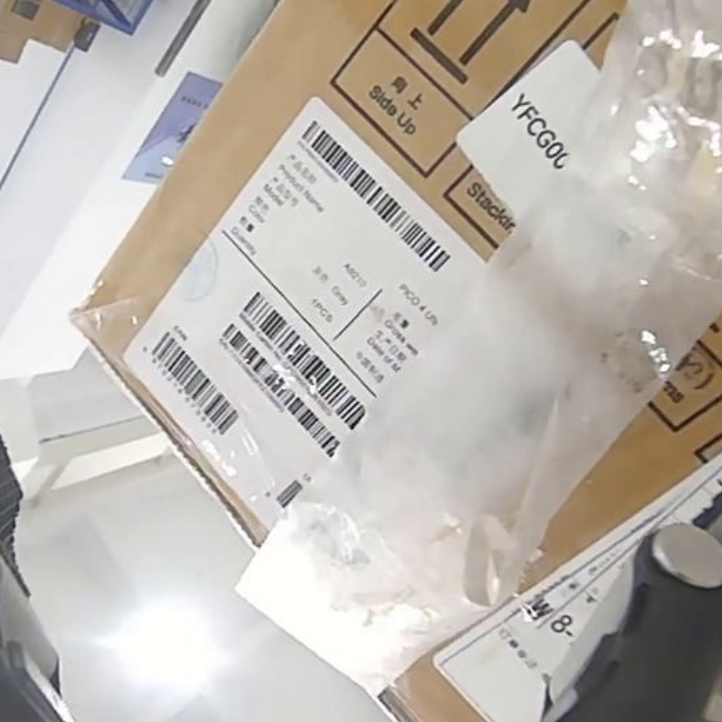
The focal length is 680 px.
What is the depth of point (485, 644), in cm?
16.4
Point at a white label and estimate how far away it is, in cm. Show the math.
Position in the image: (325, 275)
Endpoints: (187, 436), (402, 182)
Apparent size = √((402 - 187)² + (436 - 182)²) = 333 px
Physical size ≈ 9.0 cm
Distance from the camera = focal length · physical size / apparent size = 680 · 9.0 / 333 = 18.4 cm
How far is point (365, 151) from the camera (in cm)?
16.1
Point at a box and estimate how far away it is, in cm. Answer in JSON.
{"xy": [0, 17], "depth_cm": 280.4}
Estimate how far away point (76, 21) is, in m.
3.020
